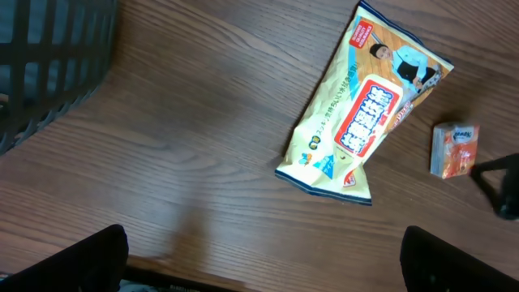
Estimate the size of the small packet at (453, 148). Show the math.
Actual size ≈ 7.2 cm
Edge pixels: (451, 176), (456, 123)
Size in the image = √((456 − 451)² + (176 − 123)²) = 53 px
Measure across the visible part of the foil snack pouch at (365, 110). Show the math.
Actual size ≈ 23.2 cm
Edge pixels: (320, 196), (407, 32)
Size in the image = √((407 − 320)² + (196 − 32)²) = 186 px
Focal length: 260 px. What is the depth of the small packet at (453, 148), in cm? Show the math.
Distance from the camera = focal length × actual size ÷ size in the image = 260 × 7.2 ÷ 53 = 35.3 cm
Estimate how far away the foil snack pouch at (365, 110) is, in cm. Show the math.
Distance from the camera = focal length × actual size ÷ size in the image = 260 × 23.2 ÷ 186 = 32.4 cm
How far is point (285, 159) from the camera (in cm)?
34.3
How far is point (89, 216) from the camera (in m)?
0.357
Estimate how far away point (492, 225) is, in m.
0.441
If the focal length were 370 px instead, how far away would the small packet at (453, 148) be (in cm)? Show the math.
Distance from the camera = focal length × actual size ÷ size in the image = 370 × 7.2 ÷ 53 = 50.3 cm
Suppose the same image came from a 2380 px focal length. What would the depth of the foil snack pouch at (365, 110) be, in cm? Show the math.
Distance from the camera = focal length × actual size ÷ size in the image = 2380 × 23.2 ÷ 186 = 296.9 cm
